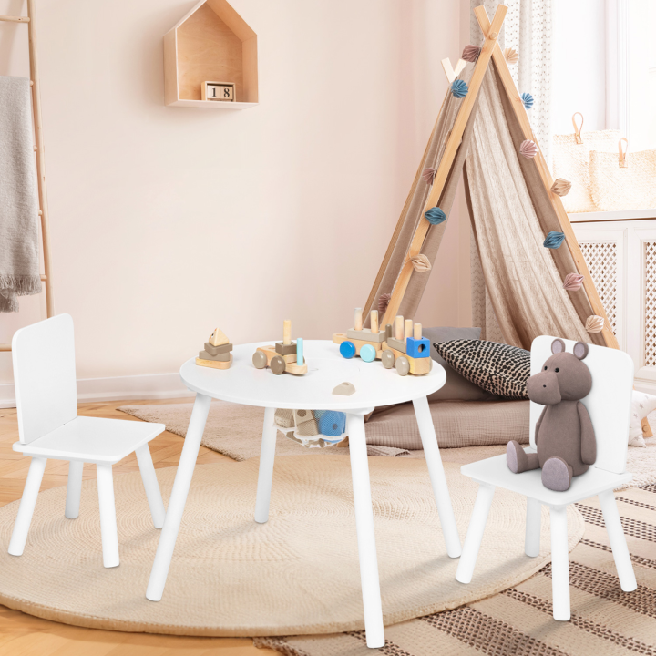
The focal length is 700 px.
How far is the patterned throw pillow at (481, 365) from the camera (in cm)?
271.3
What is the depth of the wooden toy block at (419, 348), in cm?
154.4
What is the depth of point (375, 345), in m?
1.655
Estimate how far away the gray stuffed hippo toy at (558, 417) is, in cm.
148.8
